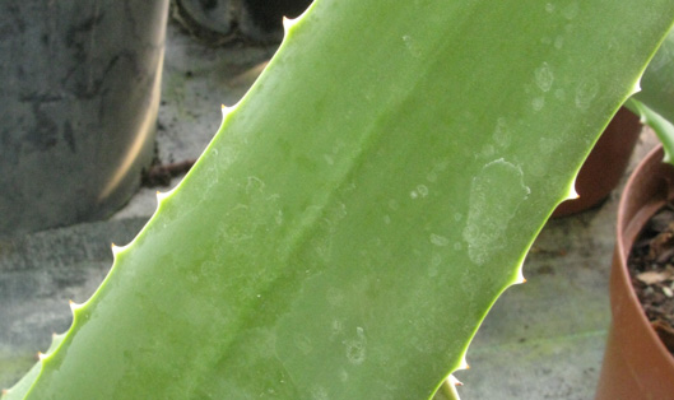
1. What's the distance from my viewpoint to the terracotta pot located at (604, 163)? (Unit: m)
Depth: 0.689 m.
